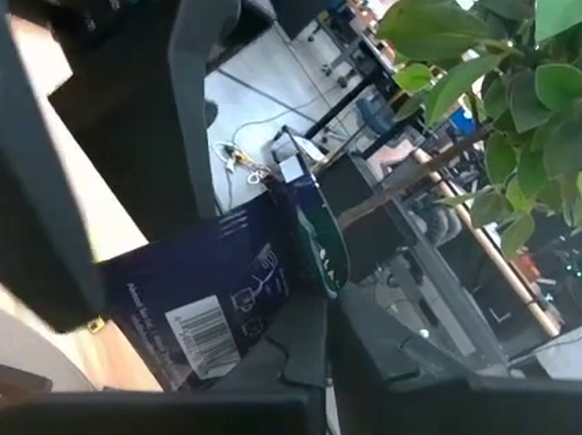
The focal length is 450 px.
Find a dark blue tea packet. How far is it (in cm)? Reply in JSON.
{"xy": [206, 304], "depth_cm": 10.1}
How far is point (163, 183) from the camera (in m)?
0.114
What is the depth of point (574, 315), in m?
3.019
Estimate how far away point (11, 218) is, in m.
0.071
